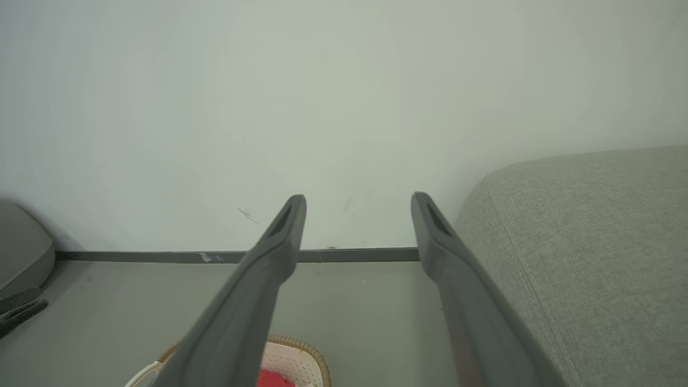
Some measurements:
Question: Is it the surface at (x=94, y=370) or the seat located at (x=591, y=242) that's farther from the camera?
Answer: the surface at (x=94, y=370)

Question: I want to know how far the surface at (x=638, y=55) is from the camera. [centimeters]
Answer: approx. 32.8 cm

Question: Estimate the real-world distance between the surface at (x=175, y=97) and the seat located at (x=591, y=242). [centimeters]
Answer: approx. 61.1 cm

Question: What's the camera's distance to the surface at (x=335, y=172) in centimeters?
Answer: approx. 52.4 cm

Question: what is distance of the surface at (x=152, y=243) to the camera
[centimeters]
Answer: approx. 77.1 cm

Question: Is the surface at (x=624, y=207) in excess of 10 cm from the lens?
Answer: yes

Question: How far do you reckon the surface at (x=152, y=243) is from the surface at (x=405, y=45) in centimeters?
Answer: approx. 84.1 cm

